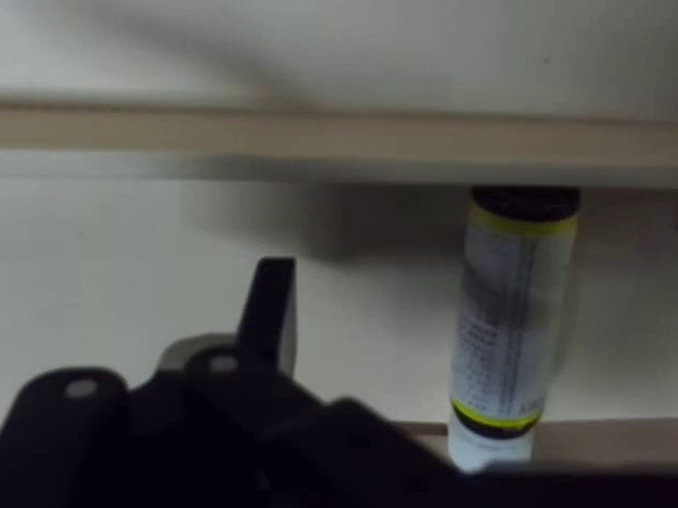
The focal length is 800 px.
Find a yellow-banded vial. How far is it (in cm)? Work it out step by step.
Location: (509, 322)
Edges: (457, 322), (564, 335)
Size in pixels = √((564 - 457)² + (335 - 322)²) = 108 px
Real size ≈ 2.4 cm
Depth = focal length × real size / size in pixels = 800 × 2.4 / 108 = 17.8 cm
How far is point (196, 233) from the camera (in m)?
0.179
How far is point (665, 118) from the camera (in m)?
0.183
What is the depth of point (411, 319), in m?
0.197
